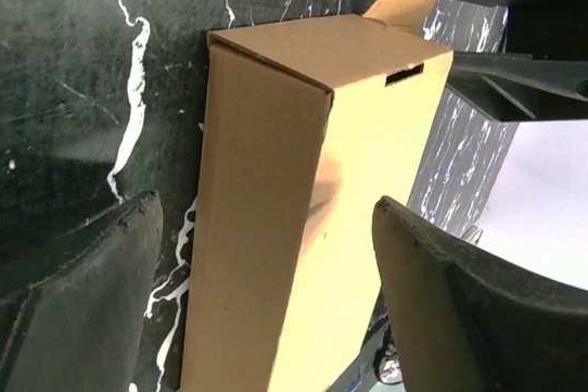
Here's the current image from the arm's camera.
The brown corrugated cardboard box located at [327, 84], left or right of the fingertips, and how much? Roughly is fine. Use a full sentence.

The left/right displacement of the brown corrugated cardboard box located at [327, 84] relative to the tool tip is 2 cm right.

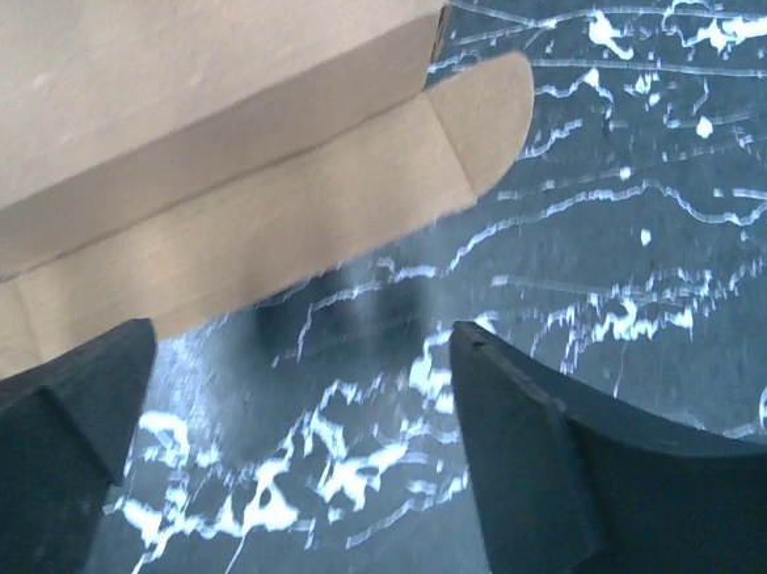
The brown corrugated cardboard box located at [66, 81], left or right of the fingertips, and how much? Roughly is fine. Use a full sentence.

The left/right displacement of the brown corrugated cardboard box located at [66, 81] relative to the tool tip is 7 cm left.

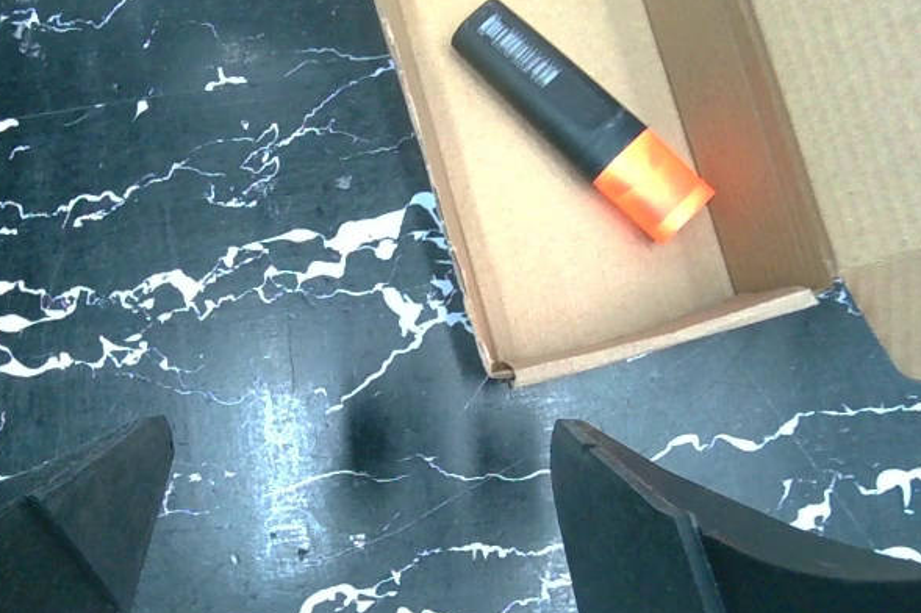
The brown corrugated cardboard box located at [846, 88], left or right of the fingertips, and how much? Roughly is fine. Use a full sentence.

The left/right displacement of the brown corrugated cardboard box located at [846, 88] relative to the tool tip is 13 cm right.

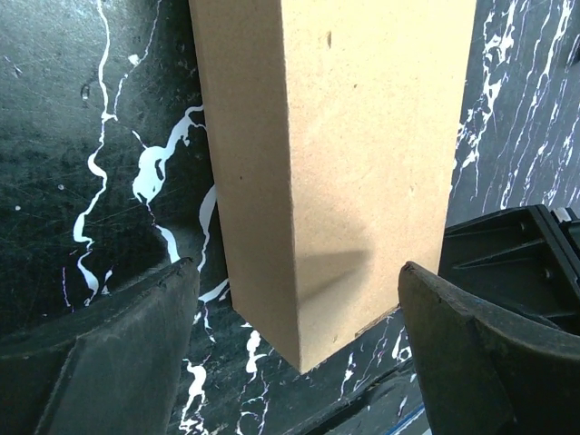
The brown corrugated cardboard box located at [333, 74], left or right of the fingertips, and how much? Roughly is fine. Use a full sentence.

The left/right displacement of the brown corrugated cardboard box located at [333, 74] relative to the tool tip is 1 cm right.

